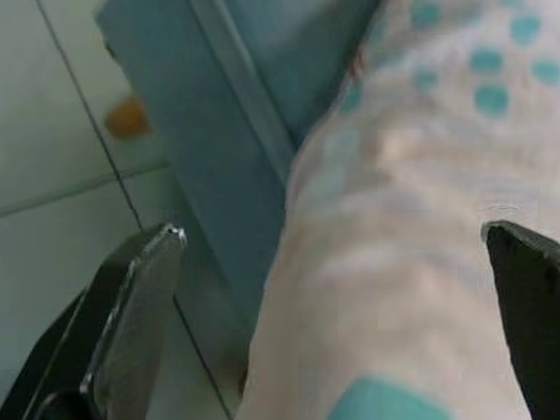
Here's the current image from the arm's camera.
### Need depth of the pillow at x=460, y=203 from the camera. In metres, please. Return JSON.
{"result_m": 0.167}

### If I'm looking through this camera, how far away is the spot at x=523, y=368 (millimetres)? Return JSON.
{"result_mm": 96}

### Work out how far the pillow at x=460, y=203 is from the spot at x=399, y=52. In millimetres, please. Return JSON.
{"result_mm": 91}

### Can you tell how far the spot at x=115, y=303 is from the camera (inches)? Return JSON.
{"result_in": 3.2}

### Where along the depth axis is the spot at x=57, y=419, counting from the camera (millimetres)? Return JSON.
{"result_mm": 69}

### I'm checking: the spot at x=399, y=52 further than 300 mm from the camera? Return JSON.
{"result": false}

